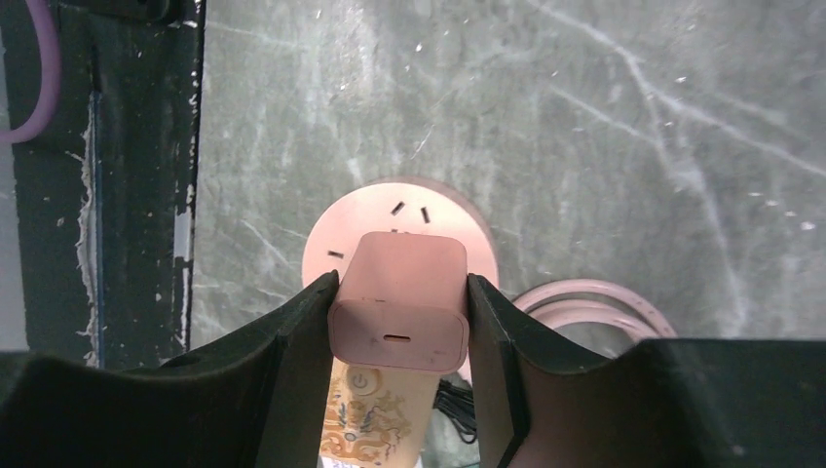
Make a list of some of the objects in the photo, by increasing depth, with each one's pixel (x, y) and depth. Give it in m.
1. round pink disc: [421, 207], 0.179 m
2. pink cable: [537, 302], 0.230 m
3. purple cable: [45, 108], 0.245 m

